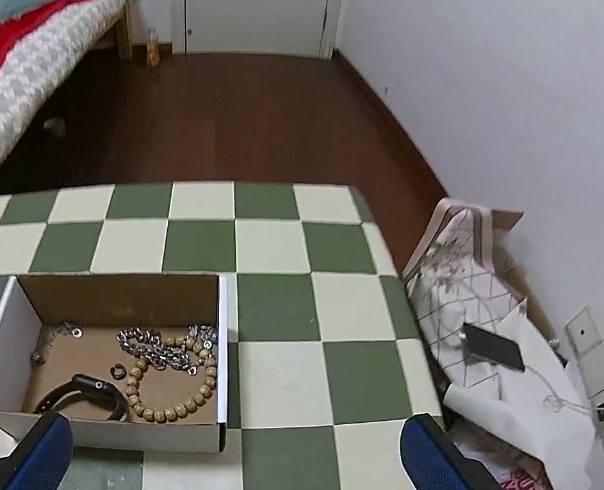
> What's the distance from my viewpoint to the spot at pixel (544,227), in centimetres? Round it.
~83 centimetres
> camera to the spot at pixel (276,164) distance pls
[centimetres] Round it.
~133 centimetres
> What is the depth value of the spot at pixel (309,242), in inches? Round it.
~17 inches
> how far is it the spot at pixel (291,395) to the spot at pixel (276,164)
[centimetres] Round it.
~110 centimetres
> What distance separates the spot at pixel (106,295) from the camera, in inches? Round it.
~12 inches
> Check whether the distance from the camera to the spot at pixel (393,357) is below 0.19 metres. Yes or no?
No
